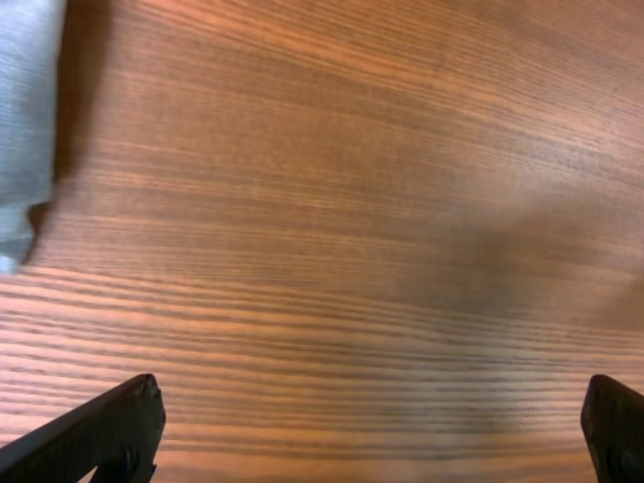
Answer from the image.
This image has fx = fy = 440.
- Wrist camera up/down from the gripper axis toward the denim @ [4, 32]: up
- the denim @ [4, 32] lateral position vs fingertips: left 12cm
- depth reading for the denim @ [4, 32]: 14cm
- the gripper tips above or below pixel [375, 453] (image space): above
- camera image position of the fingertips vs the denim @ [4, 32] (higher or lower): lower
